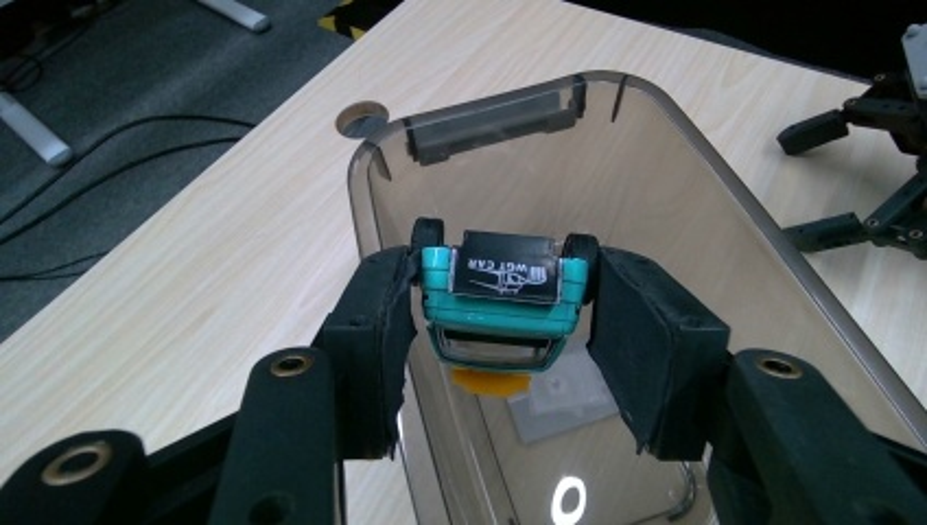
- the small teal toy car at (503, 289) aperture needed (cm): 3.5
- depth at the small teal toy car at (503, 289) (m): 0.099
